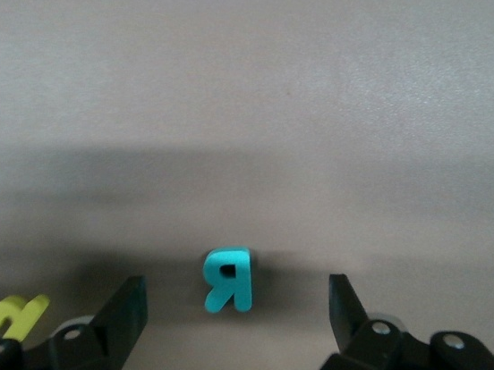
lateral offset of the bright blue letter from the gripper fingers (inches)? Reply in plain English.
From here, 0.3 inches to the left.
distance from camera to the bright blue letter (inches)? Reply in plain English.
Depth: 7.5 inches.
